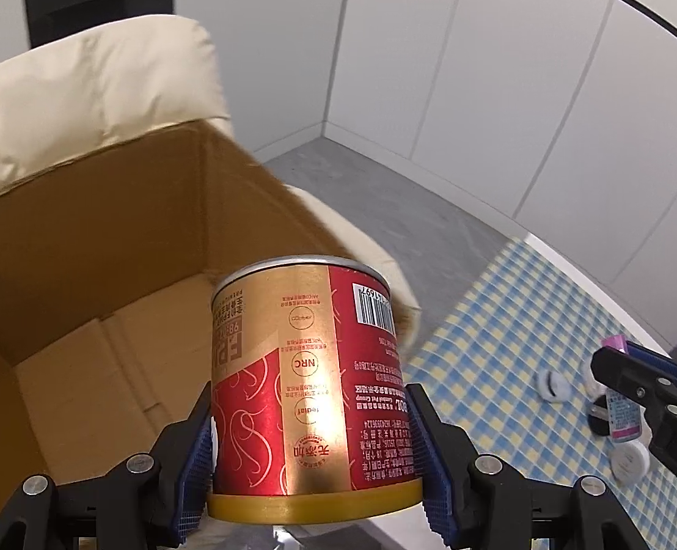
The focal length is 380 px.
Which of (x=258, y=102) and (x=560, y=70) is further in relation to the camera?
(x=258, y=102)

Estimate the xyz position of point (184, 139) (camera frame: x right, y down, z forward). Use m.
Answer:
(-0.141, -0.129, 0.315)

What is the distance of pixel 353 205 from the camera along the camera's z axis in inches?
51.66

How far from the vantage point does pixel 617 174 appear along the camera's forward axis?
3.120ft

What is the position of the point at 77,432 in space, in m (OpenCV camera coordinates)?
(-0.265, 0.159, 0.290)

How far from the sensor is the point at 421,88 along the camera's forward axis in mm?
1233

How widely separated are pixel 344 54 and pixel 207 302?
1.289m

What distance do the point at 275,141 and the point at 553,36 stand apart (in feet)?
3.545

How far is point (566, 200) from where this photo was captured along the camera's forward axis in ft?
3.704

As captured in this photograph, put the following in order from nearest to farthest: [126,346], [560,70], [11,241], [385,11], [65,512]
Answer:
[65,512] < [11,241] < [126,346] < [560,70] < [385,11]

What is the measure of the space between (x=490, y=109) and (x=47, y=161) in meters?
1.249

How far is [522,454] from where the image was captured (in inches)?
13.15

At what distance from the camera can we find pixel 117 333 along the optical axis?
37.4cm

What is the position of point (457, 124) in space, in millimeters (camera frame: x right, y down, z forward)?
(434, -545, 1236)

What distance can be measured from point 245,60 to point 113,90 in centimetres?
74.6

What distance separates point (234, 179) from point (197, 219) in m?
0.104

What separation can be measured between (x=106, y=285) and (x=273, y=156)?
117.0 centimetres

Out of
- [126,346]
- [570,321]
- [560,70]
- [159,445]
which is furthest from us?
[560,70]

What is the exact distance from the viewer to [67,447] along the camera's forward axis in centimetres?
27.7

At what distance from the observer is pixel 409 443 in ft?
0.289

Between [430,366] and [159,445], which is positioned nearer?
[159,445]

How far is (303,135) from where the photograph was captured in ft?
4.964
